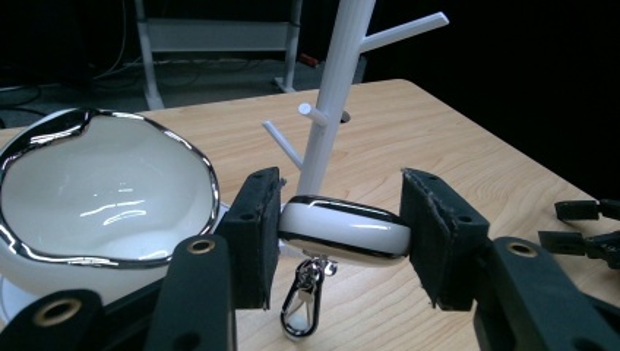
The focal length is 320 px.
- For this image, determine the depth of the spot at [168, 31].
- about 1.445m
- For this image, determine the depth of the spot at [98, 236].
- about 0.245m
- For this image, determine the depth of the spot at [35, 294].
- about 0.182m
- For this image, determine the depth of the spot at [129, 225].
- about 0.260m
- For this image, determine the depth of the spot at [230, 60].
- about 2.099m
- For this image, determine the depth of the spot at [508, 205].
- about 0.412m
